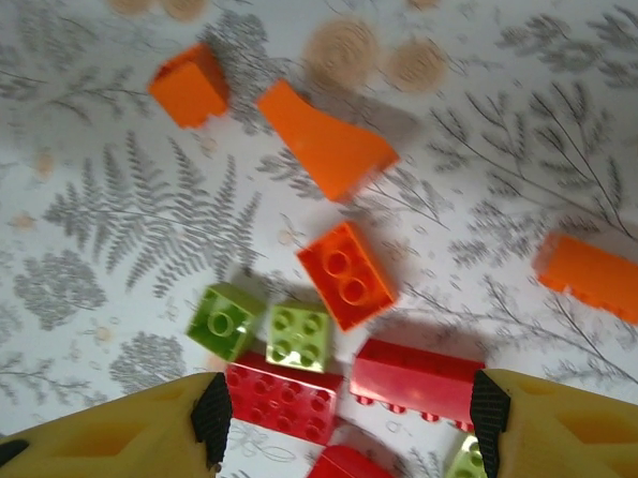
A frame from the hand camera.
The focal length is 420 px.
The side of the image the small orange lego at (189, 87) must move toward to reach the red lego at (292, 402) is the right.
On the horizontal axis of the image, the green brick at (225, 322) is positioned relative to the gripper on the left.
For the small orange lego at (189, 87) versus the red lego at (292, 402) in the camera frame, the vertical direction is up.
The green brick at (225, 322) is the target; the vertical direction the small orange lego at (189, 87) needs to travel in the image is down.
